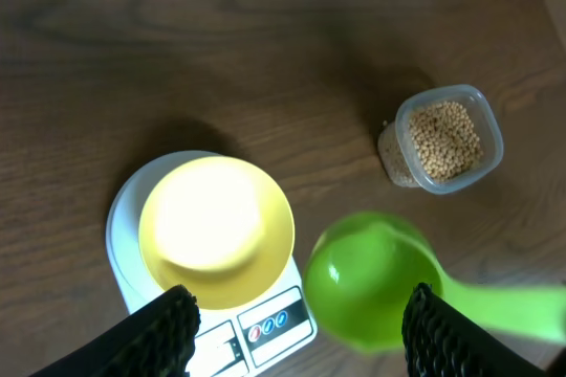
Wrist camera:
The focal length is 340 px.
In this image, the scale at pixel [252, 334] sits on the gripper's left.
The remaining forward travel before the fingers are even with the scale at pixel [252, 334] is one hundred fifty-six millimetres.
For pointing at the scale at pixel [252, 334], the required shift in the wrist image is down.
